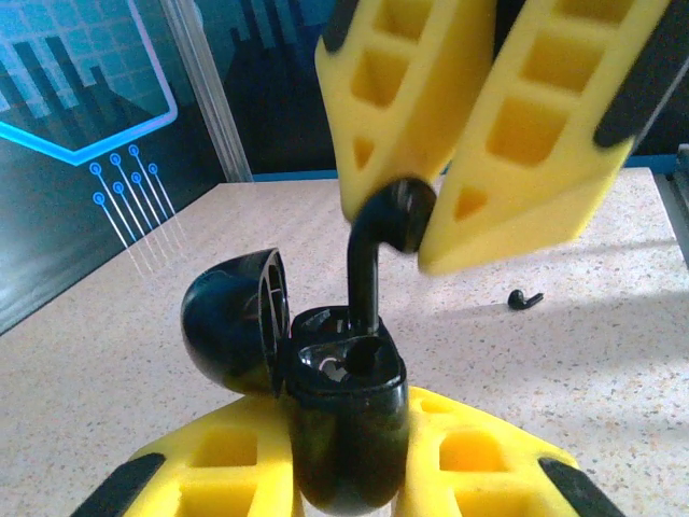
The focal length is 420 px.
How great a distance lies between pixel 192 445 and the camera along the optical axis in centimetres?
6.3

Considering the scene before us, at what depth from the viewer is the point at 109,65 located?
0.621m

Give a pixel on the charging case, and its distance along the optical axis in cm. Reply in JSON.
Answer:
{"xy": [345, 377], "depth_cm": 6.6}

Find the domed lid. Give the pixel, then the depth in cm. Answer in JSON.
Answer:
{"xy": [226, 329], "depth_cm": 6.2}

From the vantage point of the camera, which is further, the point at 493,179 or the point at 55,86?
the point at 55,86

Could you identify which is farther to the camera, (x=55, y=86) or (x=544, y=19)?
(x=55, y=86)

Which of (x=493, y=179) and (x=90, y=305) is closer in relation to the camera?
(x=493, y=179)

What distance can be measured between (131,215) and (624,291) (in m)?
0.664

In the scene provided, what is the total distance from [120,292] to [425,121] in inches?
21.71

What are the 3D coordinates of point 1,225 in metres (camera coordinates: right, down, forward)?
(-0.420, -0.040, 0.508)

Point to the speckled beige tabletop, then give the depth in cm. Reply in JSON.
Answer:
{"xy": [560, 366], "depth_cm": 29.9}

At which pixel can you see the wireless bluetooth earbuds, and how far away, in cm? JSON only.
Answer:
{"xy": [375, 242], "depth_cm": 7.9}

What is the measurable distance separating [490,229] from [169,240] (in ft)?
2.110

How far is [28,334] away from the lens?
496mm

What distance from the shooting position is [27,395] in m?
0.398

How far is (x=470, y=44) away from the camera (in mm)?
87

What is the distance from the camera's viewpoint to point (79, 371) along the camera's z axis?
1.363ft

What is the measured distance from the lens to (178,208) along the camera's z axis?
0.746 meters

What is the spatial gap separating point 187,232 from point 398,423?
2.129ft

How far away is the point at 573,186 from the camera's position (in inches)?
2.54

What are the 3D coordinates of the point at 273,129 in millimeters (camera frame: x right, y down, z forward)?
(-132, -240, 784)
